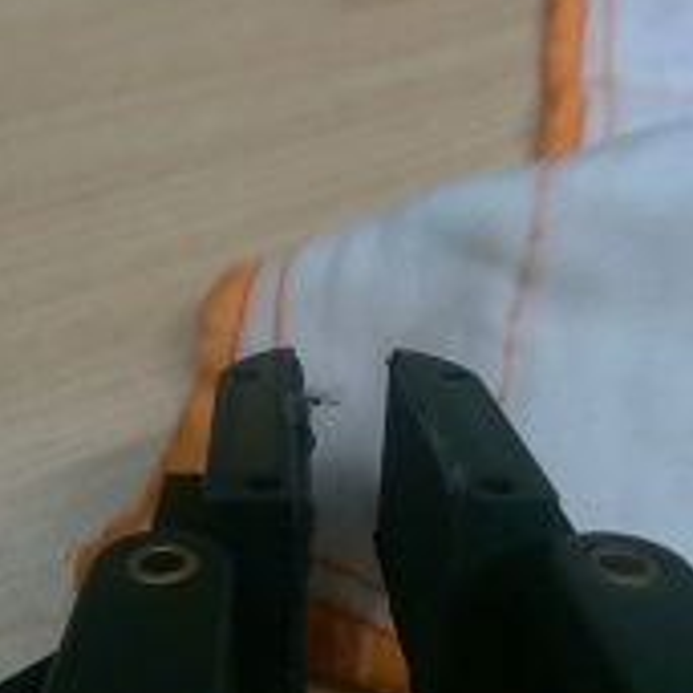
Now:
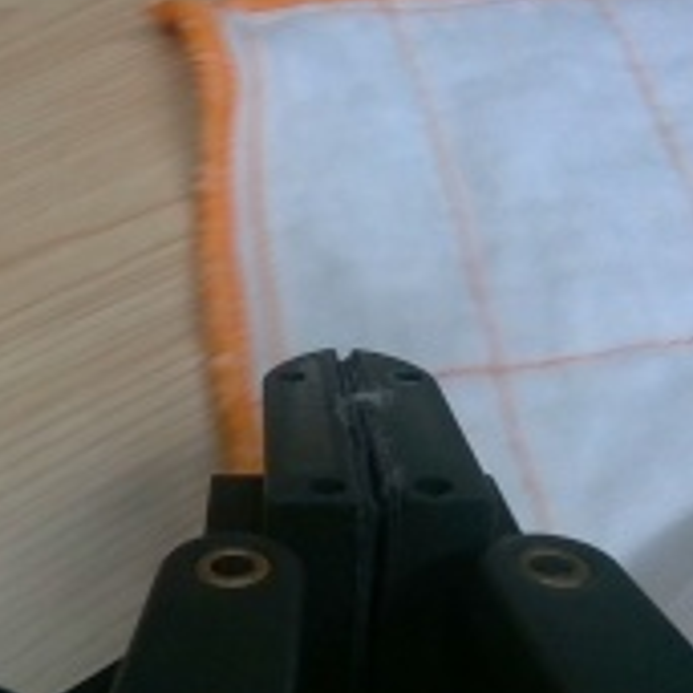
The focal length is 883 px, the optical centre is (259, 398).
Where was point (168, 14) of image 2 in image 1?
out of view
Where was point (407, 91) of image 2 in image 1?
out of view
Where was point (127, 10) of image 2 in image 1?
out of view
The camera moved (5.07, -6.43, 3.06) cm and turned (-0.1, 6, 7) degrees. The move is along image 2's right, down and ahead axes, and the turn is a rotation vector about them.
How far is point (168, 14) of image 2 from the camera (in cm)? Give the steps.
Match in image 1: out of view, so can't triangulate
Depth by eye ≈ 18.5 cm
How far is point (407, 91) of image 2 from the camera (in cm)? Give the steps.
Match in image 1: out of view, so can't triangulate
Depth by eye ≈ 17.7 cm
